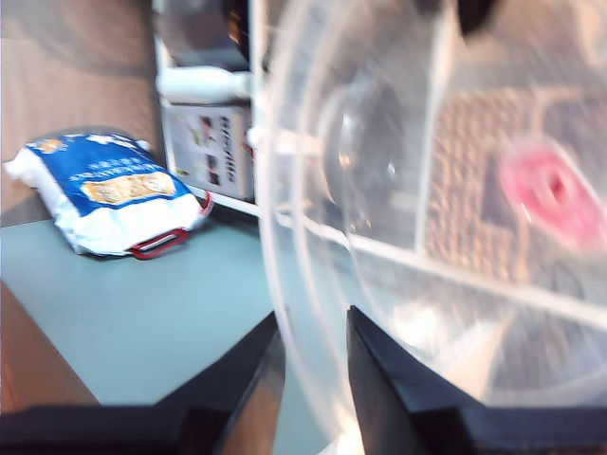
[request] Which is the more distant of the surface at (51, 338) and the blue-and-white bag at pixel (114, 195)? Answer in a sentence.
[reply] Of the two, the surface at (51, 338) and the blue-and-white bag at pixel (114, 195), the farther is the blue-and-white bag at pixel (114, 195).
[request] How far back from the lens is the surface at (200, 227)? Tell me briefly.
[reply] The surface at (200, 227) sits 88.6 centimetres from the camera.
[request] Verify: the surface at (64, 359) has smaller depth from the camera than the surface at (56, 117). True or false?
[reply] true
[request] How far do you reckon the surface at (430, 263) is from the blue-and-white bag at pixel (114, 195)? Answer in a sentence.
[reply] Going straight from the surface at (430, 263) to the blue-and-white bag at pixel (114, 195) covers 60.0 centimetres.
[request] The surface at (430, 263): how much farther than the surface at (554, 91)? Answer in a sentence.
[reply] Relative to the camera, the surface at (430, 263) is deeper than the surface at (554, 91) by 10.3 centimetres.
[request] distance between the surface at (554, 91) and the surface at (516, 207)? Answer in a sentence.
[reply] The actual distance between the surface at (554, 91) and the surface at (516, 207) is close to 11.5 centimetres.
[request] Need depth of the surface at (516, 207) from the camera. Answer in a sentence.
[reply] From where the picture was taken, the surface at (516, 207) is about 42.1 centimetres away.
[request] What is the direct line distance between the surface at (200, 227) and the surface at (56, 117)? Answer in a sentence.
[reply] The actual distance between the surface at (200, 227) and the surface at (56, 117) is close to 41.0 centimetres.
